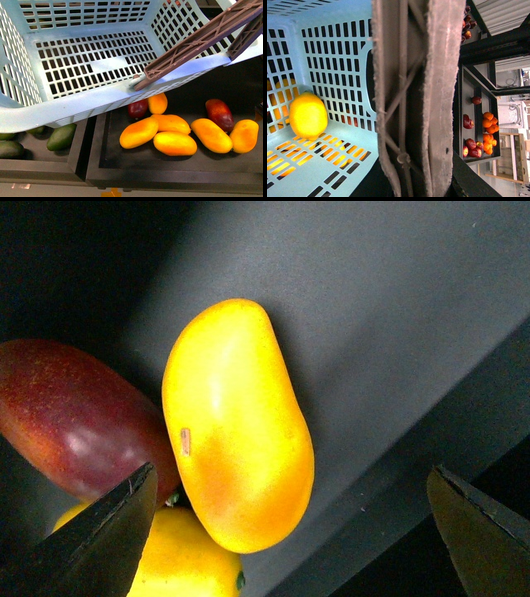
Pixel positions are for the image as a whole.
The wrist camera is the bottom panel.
Which way, and how far, should the hand shift sideways to be centered on the red fruit near <76, 419>, in mm? left: 91
fingertips to the red fruit near <76, 419>, forward component along the tool axis only, in mm? Just the number. 44
